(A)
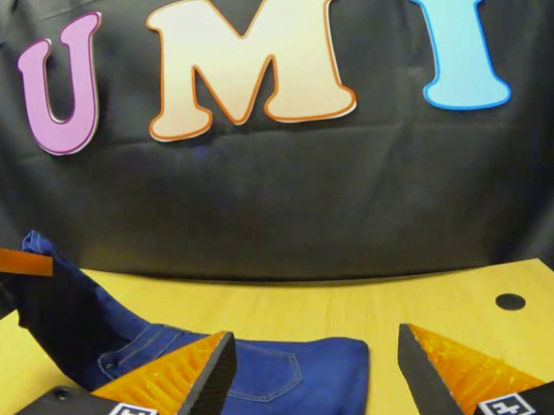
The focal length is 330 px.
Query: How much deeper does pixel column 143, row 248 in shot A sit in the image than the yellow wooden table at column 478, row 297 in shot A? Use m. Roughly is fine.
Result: around 0.23 m
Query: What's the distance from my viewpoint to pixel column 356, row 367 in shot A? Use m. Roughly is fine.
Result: around 0.37 m
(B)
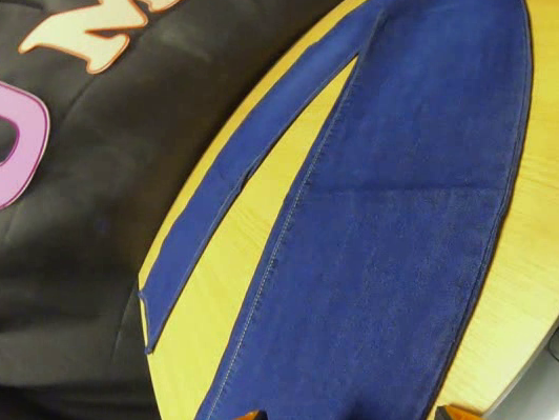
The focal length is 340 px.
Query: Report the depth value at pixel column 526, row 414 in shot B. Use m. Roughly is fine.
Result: around 0.53 m
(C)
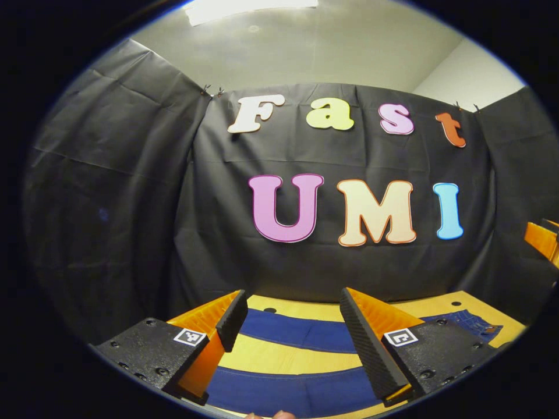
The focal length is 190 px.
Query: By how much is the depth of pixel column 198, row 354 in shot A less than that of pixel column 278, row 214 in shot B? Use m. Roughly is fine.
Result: 0.19 m
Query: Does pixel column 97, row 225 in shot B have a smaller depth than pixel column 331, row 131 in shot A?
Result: nope
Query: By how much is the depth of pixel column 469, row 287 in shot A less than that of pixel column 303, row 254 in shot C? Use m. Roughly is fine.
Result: 0.24 m
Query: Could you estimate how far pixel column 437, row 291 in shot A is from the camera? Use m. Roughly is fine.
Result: around 0.52 m
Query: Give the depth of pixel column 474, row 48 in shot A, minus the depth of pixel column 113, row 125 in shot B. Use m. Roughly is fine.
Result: -0.23 m
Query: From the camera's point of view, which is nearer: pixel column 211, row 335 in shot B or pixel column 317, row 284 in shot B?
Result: pixel column 317, row 284 in shot B
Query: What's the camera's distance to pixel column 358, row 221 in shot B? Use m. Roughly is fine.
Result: around 0.22 m
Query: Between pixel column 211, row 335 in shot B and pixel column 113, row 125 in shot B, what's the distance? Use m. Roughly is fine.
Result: around 0.58 m
